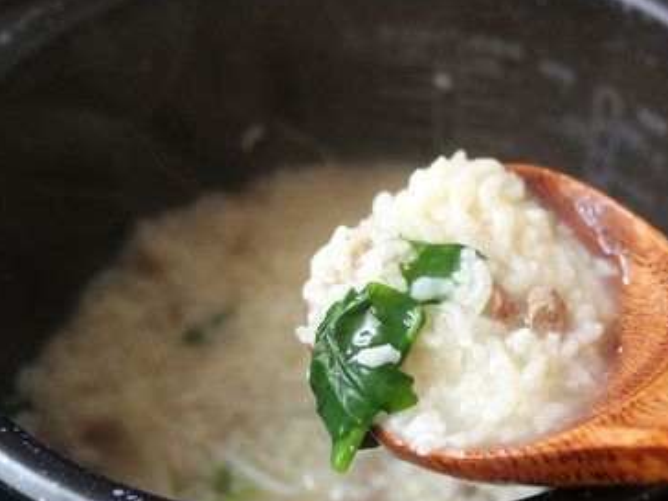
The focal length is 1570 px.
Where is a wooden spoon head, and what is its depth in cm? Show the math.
Location: (635, 325)
Opposite edges: (503, 479), (654, 230)
Size in the image = sqrt((654 - 503)^2 + (479 - 230)^2) = 291 px
Physical size: about 5.6 cm
Depth = focal length * physical size / size in the image = 1570 * 5.6 / 291 = 30.2 cm
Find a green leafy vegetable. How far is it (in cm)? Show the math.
Location: (375, 349)
Opposite edges: (333, 467), (430, 244)
Size in the image = sqrt((430 - 333)^2 + (467 - 244)^2) = 243 px
Physical size: about 4.4 cm
Depth = focal length * physical size / size in the image = 1570 * 4.4 / 243 = 28.4 cm
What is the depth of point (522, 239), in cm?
30.1
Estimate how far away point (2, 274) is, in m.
0.36
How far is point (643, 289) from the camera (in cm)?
30.4
